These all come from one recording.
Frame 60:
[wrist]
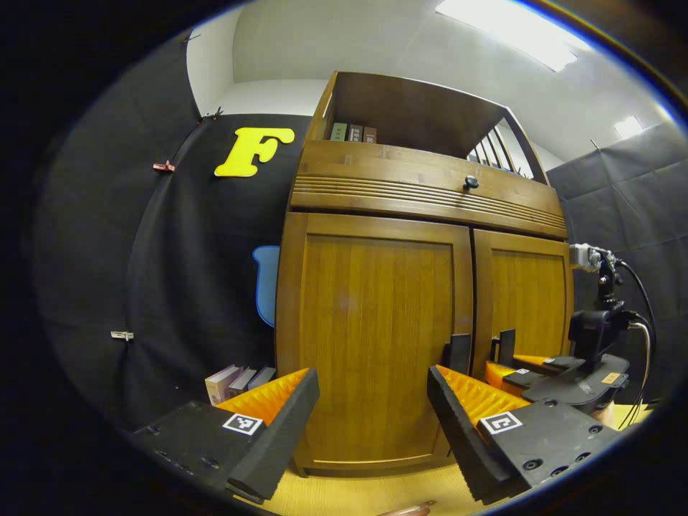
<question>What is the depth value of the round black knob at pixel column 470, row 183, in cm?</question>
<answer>Close to 32.2 cm.</answer>
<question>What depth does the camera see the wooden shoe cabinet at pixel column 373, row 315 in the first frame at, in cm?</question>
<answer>The wooden shoe cabinet at pixel column 373, row 315 in the first frame sits about 29.9 cm away.</answer>
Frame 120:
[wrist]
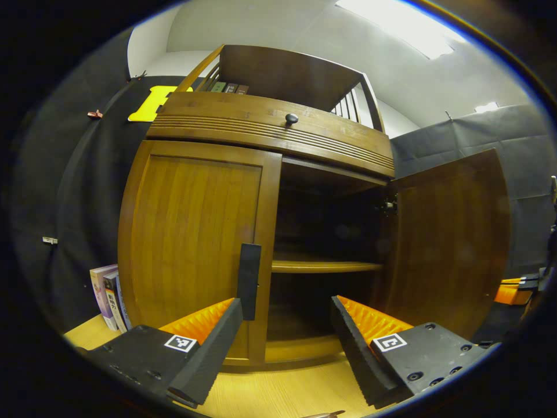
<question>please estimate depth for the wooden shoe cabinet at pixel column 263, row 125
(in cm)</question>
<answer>Approximately 33.4 cm.</answer>
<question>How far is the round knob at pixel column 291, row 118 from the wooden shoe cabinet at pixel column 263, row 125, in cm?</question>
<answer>roughly 5.7 cm</answer>
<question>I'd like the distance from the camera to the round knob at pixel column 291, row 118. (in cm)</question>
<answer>32.7 cm, roughly.</answer>
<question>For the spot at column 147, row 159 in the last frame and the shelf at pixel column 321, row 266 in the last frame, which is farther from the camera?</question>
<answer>The shelf at pixel column 321, row 266 in the last frame is the more distant one.</answer>
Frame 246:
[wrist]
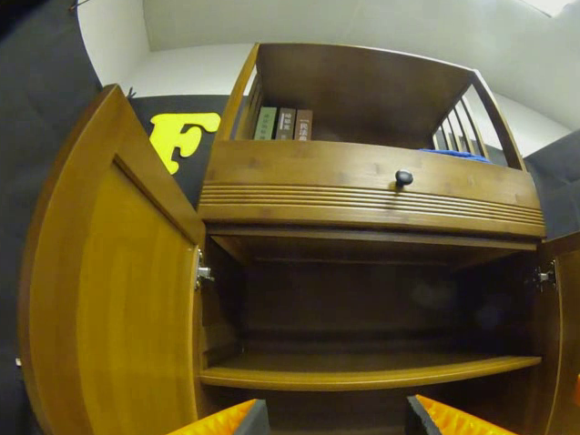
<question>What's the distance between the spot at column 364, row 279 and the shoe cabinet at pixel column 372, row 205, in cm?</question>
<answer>37.1 cm or so.</answer>
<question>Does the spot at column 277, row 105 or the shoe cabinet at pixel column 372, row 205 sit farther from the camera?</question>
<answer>Farther: the spot at column 277, row 105</answer>
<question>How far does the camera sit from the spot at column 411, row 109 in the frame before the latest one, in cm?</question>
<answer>153.8 cm.</answer>
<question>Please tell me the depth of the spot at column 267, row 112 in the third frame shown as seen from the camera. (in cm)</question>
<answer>75.2 cm or so.</answer>
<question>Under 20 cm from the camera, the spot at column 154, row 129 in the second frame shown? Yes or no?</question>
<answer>No</answer>
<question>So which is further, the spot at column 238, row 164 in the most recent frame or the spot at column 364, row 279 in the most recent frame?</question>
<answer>The spot at column 364, row 279 in the most recent frame lies farther out.</answer>
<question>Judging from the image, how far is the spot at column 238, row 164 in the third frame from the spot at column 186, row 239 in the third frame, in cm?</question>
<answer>My estimate is 16.7 cm.</answer>
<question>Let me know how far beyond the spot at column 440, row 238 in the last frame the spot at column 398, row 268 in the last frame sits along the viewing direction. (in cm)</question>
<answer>The spot at column 398, row 268 in the last frame is farther by 31.0 cm.</answer>
